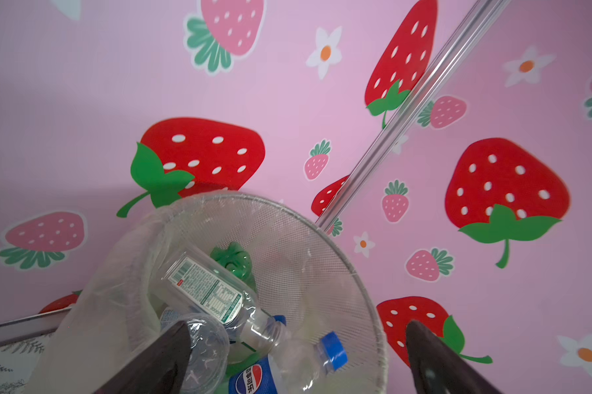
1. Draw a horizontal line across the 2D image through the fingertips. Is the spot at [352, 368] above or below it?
below
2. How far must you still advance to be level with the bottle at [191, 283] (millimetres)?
about 108 millimetres
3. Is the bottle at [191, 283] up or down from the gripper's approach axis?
down
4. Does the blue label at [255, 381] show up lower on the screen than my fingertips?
yes
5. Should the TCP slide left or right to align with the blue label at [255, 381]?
left
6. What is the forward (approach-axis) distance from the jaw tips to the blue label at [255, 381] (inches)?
about 2.2 inches
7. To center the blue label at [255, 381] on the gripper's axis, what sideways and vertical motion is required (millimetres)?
45 millimetres to the left / 152 millimetres down
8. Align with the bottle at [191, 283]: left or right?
left
